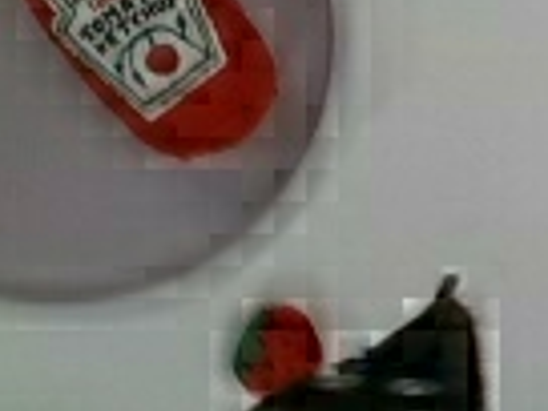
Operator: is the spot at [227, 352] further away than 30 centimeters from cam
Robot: yes
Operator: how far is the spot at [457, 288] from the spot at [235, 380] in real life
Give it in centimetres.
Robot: Best guess: 11 centimeters.
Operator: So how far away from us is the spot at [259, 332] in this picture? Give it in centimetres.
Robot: Its depth is about 57 centimeters.
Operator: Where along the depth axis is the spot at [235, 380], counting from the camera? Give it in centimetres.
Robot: 57 centimeters, roughly.
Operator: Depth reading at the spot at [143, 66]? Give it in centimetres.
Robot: 52 centimeters.
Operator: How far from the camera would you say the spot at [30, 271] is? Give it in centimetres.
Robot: That's 56 centimeters.
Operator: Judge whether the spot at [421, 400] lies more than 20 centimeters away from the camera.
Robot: no
